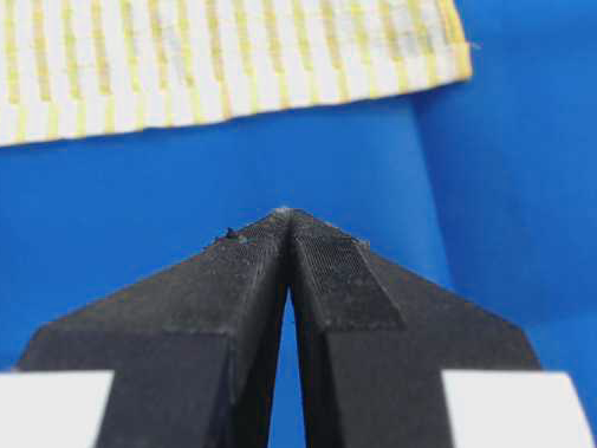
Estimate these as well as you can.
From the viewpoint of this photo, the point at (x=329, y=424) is 5.8 cm away.
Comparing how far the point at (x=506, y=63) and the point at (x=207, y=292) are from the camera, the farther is the point at (x=506, y=63).
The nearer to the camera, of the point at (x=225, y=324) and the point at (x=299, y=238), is the point at (x=225, y=324).
